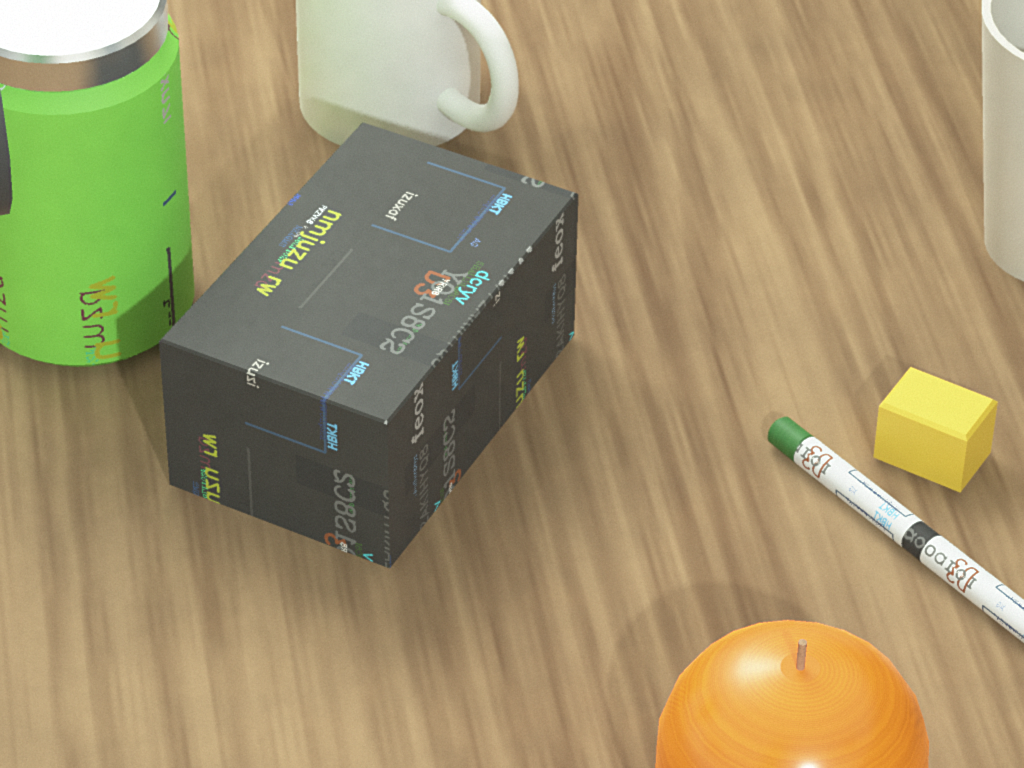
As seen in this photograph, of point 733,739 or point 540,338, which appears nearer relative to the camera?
point 733,739

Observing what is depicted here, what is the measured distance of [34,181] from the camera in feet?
3.704

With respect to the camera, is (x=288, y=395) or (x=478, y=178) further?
(x=478, y=178)

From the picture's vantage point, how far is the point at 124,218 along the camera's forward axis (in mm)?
1146

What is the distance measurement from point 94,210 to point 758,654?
287 mm

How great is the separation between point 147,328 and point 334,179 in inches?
3.26

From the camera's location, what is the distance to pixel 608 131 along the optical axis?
4.238 ft

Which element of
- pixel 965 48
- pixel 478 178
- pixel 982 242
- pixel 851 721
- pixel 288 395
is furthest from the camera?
pixel 965 48

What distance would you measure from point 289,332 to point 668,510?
5.47 inches

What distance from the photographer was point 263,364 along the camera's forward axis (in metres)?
1.094

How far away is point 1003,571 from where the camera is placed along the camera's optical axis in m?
1.119

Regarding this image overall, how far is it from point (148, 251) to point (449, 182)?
0.103m

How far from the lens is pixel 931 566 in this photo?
111.3cm

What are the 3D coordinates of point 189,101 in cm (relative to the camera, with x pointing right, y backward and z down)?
(-12.1, -130.3, -10.6)

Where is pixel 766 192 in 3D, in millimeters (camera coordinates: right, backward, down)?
(93, -1265, -70)

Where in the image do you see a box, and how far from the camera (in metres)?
[370, 342], 1.102 metres

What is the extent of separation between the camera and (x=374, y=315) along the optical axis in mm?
1112

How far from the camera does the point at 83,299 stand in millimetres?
1162
